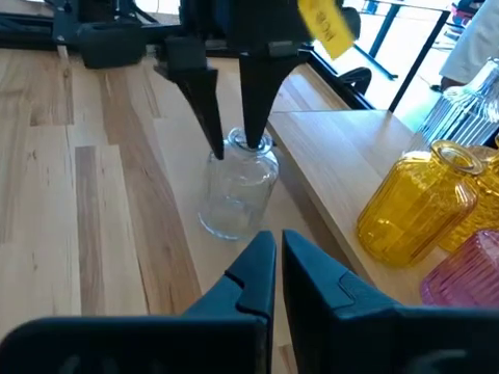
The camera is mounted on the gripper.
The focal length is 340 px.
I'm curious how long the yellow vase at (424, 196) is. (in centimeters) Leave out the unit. 10.3
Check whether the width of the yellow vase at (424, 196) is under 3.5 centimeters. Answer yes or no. No
